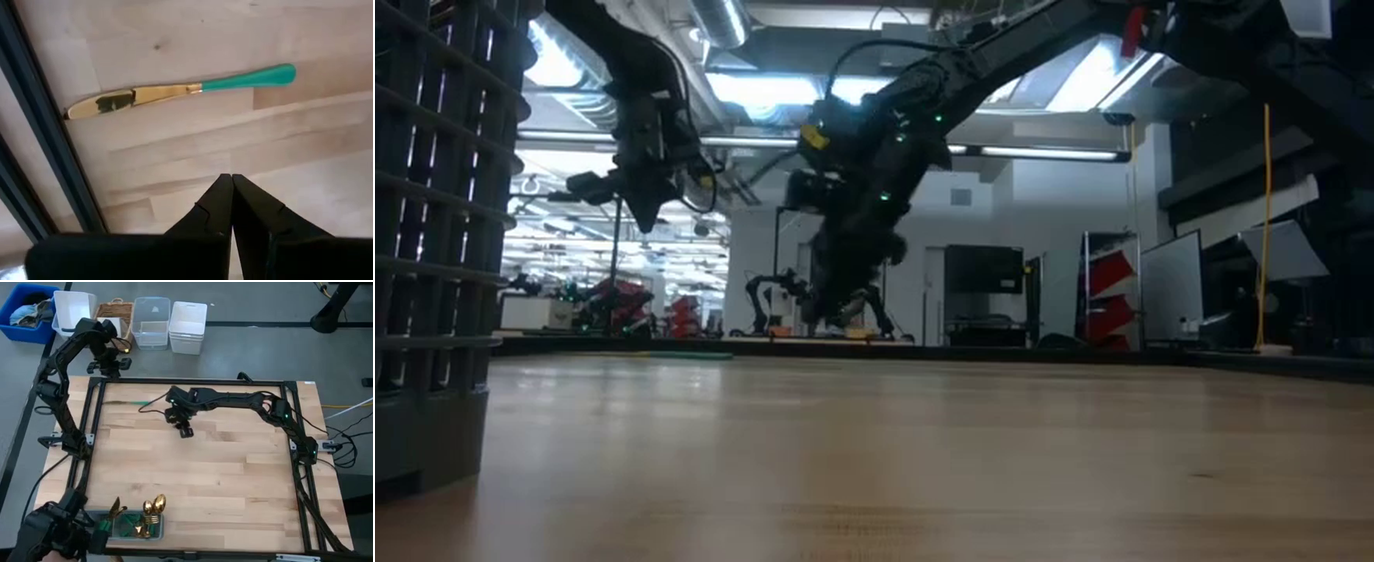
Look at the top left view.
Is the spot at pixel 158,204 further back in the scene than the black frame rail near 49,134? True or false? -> true
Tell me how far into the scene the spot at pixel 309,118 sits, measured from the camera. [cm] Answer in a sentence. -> In camera coordinates, the spot at pixel 309,118 has a depth of 29.5 centimeters.
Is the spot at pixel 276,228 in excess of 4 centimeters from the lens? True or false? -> true
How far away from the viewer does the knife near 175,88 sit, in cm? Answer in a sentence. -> The photo places the knife near 175,88 at a depth of 24.4 centimeters.
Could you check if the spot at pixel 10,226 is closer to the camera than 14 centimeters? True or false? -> false
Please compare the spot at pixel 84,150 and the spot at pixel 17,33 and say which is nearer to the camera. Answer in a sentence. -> Between the spot at pixel 84,150 and the spot at pixel 17,33, the one more in the foreground is the spot at pixel 17,33.
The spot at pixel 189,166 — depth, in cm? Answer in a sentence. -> The spot at pixel 189,166 lies at roughly 29.8 centimeters from the camera.
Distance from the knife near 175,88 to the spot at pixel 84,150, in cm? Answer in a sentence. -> The distance separating the spot at pixel 84,150 and the knife near 175,88 is roughly 11.2 centimeters.
